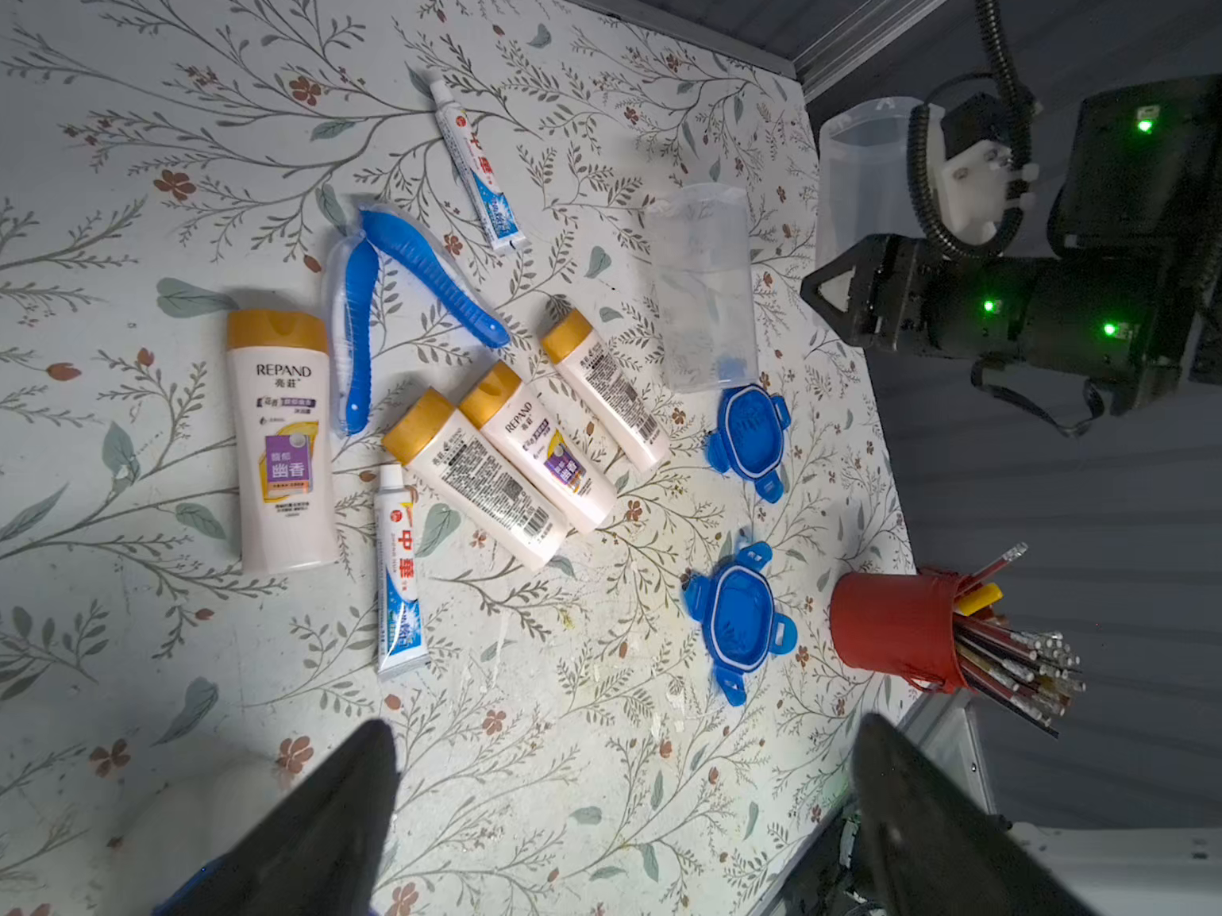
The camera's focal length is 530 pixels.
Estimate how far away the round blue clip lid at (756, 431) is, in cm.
51.2
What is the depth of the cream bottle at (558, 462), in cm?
33.2
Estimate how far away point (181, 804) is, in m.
0.221
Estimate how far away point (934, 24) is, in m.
0.585
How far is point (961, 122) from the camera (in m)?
0.276
